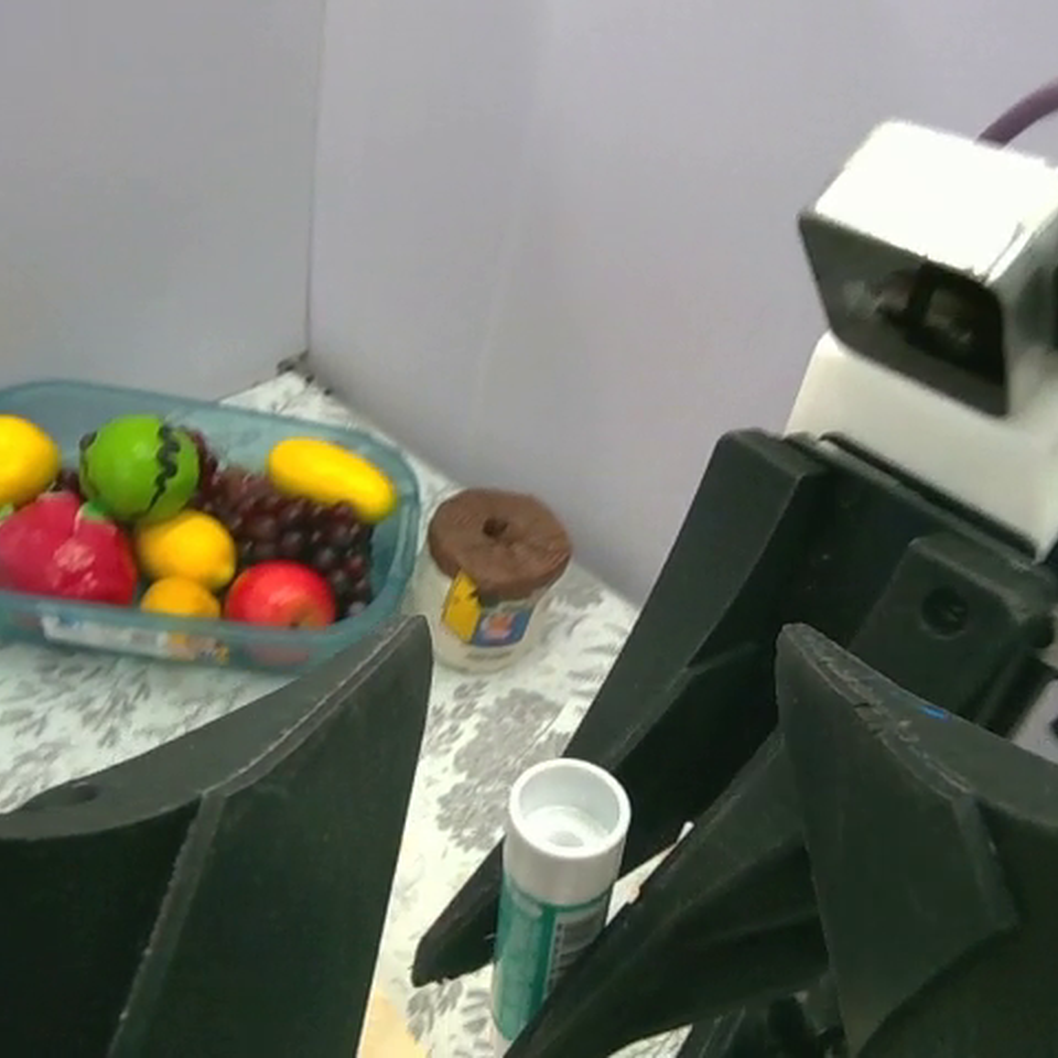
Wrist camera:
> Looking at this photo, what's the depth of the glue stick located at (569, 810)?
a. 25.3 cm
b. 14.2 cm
b. 14.2 cm
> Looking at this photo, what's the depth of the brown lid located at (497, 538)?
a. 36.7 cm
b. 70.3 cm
b. 70.3 cm
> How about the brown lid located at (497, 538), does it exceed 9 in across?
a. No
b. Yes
a. No
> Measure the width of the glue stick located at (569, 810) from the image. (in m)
0.018 m
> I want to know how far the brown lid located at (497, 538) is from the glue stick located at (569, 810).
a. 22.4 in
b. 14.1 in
a. 22.4 in
